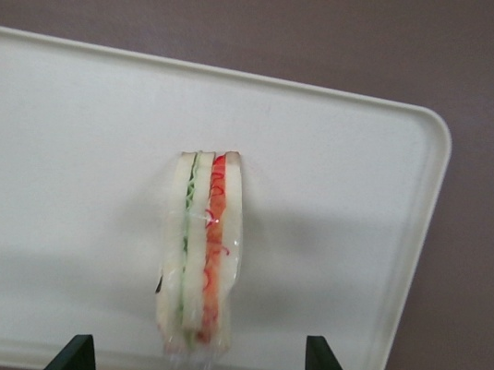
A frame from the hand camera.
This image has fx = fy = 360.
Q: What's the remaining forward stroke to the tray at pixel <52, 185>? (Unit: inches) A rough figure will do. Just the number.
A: 5
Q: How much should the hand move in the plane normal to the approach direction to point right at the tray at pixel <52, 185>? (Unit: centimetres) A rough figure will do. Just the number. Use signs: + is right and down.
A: [-13, -6]
